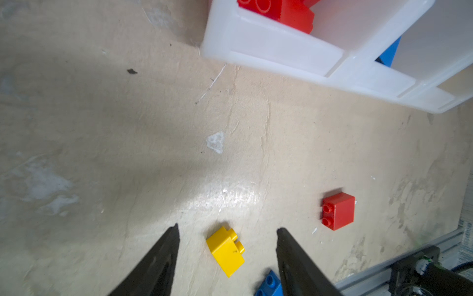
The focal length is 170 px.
Which side of the yellow lego near column 227, row 251 is the red lego near column 337, row 205 not on, left or right?
=> left
Which direction, left or right, should a viewer glance to move from the yellow lego near column 227, row 251 over to the red lego near column 337, row 205 in this picture?
=> right
